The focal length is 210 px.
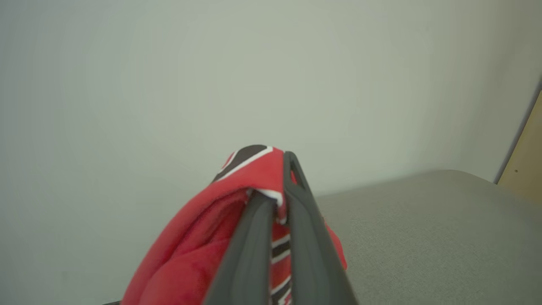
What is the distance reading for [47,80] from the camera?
29.0 centimetres
